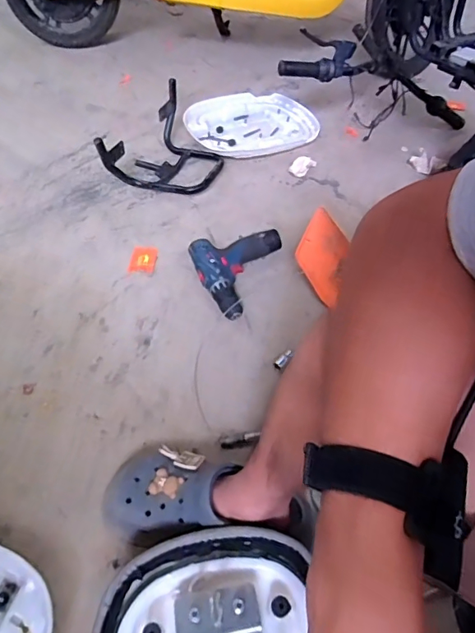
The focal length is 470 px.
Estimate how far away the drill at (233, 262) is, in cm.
94.2
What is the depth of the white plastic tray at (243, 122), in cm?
130.6
